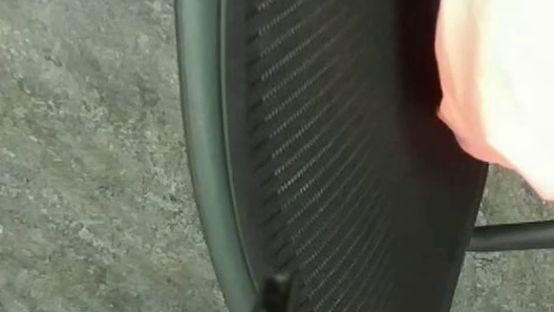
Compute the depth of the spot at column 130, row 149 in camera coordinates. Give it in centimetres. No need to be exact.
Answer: Roughly 155 cm.
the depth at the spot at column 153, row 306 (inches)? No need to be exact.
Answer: 71 in.
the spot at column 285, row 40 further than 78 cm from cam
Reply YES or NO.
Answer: NO
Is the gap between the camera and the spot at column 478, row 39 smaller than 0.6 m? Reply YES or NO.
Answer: YES
